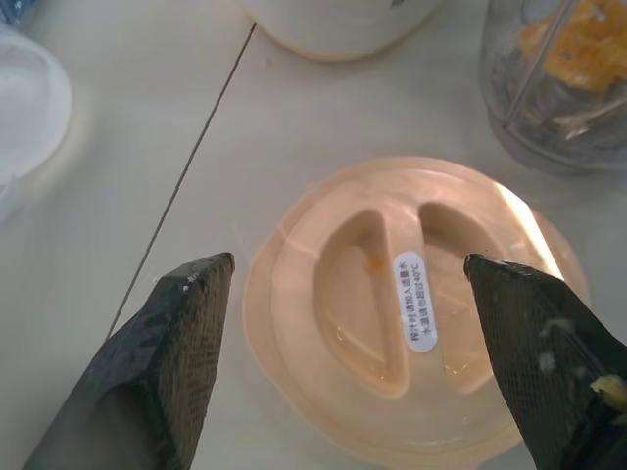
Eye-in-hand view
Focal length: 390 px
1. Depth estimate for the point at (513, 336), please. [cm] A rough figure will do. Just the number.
8
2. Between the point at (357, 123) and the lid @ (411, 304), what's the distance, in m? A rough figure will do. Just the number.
0.11
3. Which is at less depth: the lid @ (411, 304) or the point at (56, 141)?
lid @ (411, 304)
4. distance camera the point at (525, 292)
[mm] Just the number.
73
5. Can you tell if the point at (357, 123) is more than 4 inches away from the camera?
Yes.
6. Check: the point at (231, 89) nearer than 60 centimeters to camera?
Yes.
